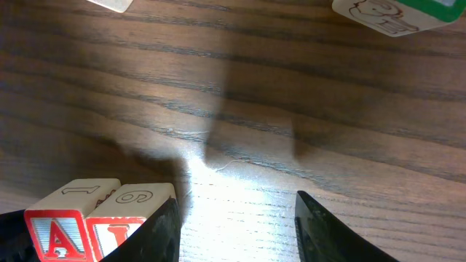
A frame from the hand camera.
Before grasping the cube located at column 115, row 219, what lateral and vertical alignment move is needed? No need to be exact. 49 millimeters to the left; 5 millimeters down
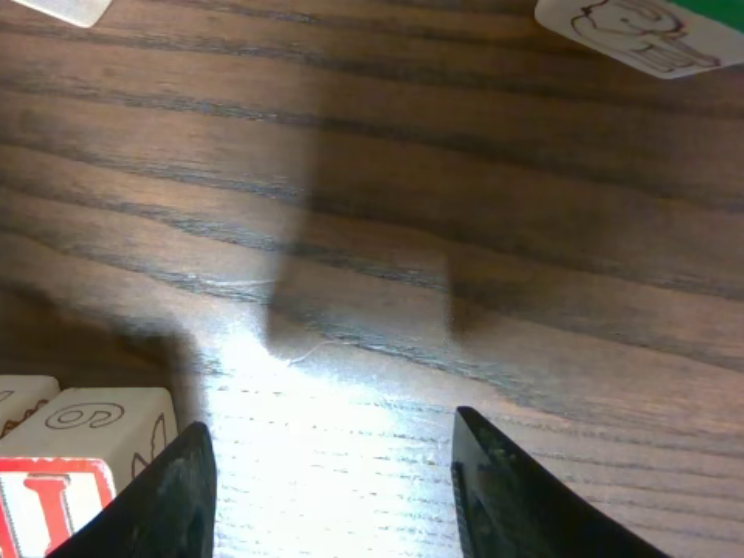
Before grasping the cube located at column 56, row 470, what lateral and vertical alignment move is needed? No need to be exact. 52 millimeters to the left; 5 millimeters down
